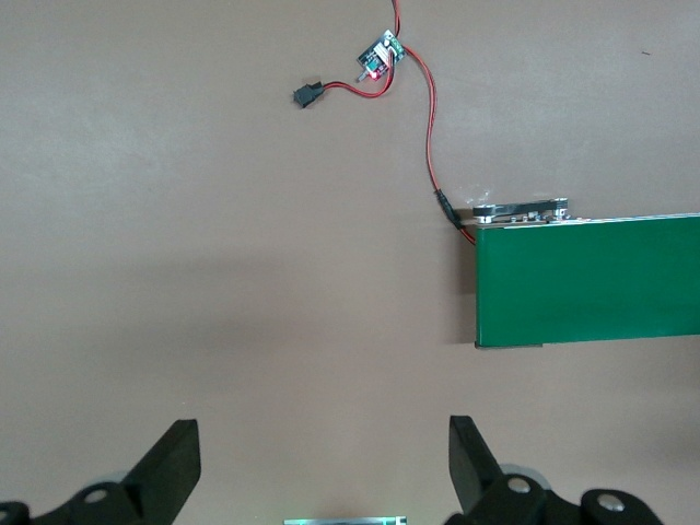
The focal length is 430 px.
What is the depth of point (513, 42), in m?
0.517
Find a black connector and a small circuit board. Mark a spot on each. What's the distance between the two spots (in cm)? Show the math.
Black connector: pixel (304, 95), depth ~ 52.3 cm
Small circuit board: pixel (375, 59), depth ~ 51.7 cm
Offset in the image plane ~ 9.7 cm
Depth offset = 52.3 - 51.7 = 0.6 cm
Straight-line distance = sqrt(offset in the image plane**2 + depth offset**2) = sqrt(9.7**2 + 0.6**2) = 9.7 cm
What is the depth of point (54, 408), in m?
0.628
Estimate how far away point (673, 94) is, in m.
0.527
